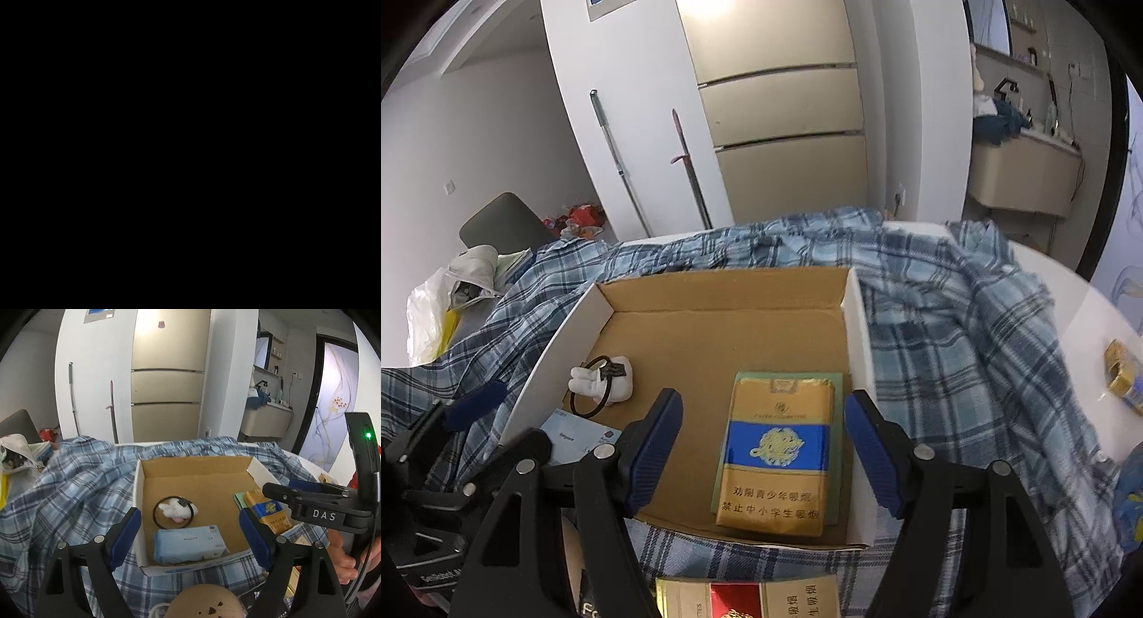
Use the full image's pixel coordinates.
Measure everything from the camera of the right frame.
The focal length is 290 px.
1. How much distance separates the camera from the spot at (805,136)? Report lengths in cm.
About 83.9 cm.
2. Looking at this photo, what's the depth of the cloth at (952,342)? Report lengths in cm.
About 18.1 cm.
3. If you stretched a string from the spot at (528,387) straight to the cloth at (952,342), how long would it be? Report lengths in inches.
About 12.7 in.
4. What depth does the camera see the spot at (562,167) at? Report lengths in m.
About 2.282 m.
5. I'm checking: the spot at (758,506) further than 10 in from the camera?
No.
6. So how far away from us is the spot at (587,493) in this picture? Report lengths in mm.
About 53 mm.
